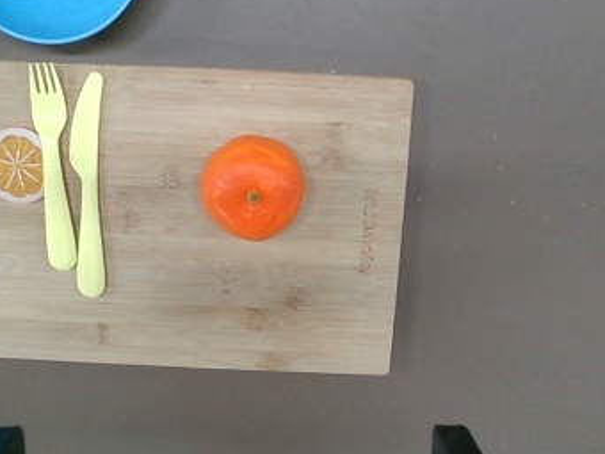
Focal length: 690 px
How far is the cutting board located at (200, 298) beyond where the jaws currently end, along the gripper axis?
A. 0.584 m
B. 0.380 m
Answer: B. 0.380 m
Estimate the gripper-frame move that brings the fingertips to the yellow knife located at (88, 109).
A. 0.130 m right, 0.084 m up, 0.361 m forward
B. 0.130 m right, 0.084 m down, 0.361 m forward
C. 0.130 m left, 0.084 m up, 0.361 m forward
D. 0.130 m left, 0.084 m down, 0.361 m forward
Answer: C. 0.130 m left, 0.084 m up, 0.361 m forward
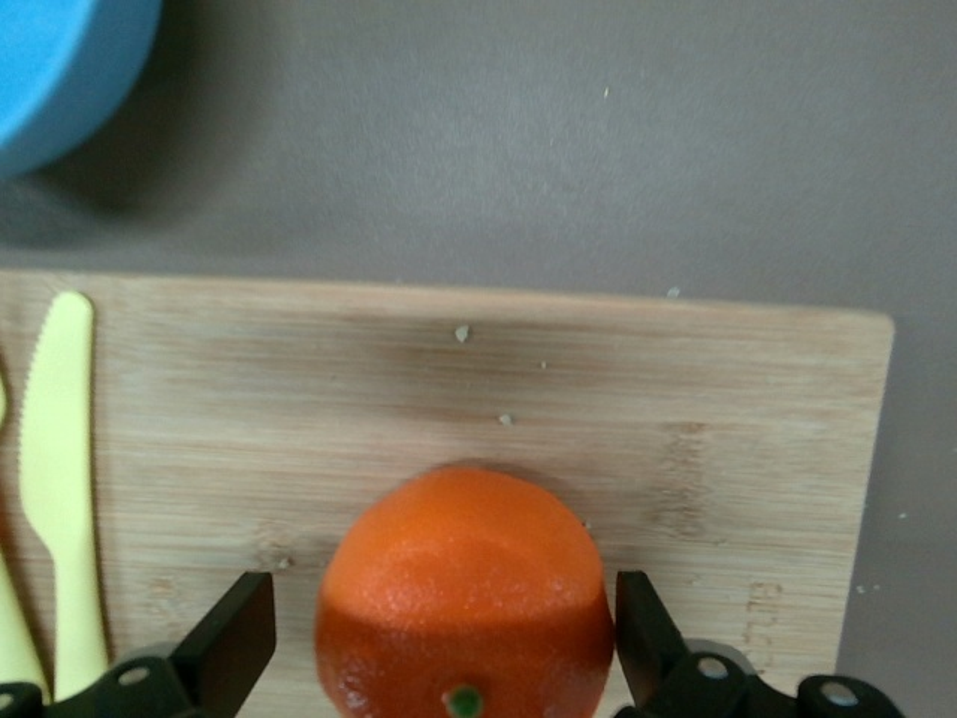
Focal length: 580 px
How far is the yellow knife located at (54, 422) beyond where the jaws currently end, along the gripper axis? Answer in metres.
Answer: 0.011 m.
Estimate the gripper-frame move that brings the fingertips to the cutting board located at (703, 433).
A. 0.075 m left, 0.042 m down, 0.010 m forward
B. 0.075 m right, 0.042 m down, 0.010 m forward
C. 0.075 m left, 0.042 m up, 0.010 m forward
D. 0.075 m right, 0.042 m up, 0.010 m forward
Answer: D. 0.075 m right, 0.042 m up, 0.010 m forward
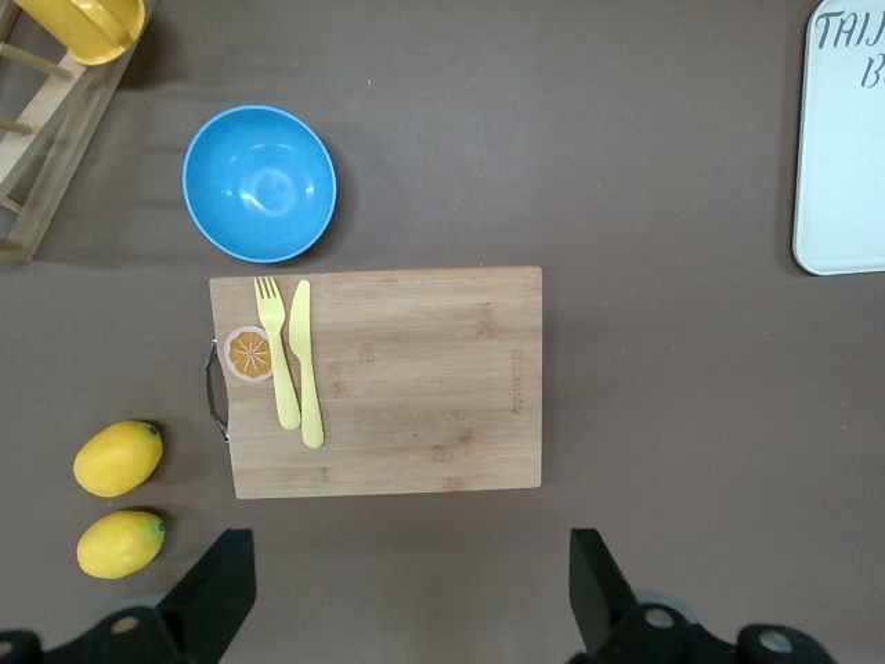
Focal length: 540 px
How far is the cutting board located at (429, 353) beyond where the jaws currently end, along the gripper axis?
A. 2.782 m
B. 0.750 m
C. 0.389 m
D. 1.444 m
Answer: C. 0.389 m
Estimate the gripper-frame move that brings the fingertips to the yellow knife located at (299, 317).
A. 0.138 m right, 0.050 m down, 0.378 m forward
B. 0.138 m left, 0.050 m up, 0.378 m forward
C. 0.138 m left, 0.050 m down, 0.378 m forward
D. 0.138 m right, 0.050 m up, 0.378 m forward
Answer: B. 0.138 m left, 0.050 m up, 0.378 m forward
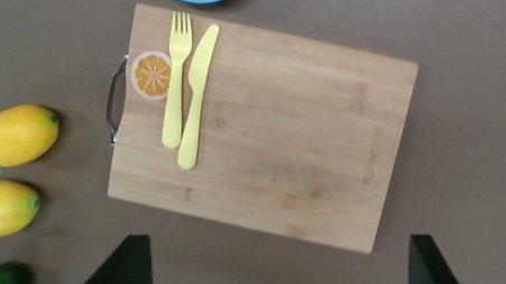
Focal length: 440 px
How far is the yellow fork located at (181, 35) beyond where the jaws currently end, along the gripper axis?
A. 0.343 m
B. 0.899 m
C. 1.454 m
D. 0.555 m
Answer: A. 0.343 m
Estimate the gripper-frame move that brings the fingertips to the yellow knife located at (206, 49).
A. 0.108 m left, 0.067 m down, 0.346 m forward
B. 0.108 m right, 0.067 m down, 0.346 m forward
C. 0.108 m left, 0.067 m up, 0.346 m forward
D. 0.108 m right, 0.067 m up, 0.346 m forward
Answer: C. 0.108 m left, 0.067 m up, 0.346 m forward
